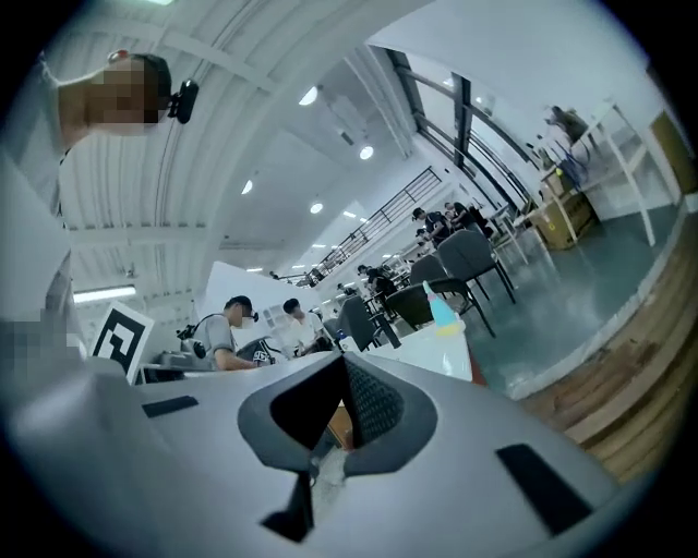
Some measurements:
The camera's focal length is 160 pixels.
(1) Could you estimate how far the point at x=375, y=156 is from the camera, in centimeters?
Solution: 545.9cm
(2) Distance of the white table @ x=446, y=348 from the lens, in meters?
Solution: 0.444m
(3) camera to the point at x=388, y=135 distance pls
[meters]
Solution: 4.668m
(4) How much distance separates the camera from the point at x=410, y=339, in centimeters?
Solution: 69.4cm
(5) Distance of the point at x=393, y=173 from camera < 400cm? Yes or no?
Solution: no
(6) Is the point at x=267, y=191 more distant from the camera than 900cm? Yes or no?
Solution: no
